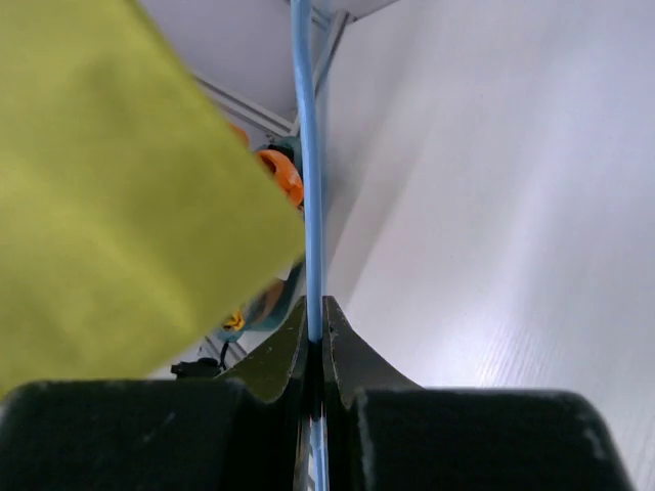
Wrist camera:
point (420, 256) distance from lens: 479 millimetres.
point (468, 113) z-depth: 492 millimetres.
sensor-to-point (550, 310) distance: 340 millimetres.
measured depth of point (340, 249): 614 millimetres.
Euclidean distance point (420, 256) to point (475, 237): 74 millimetres.
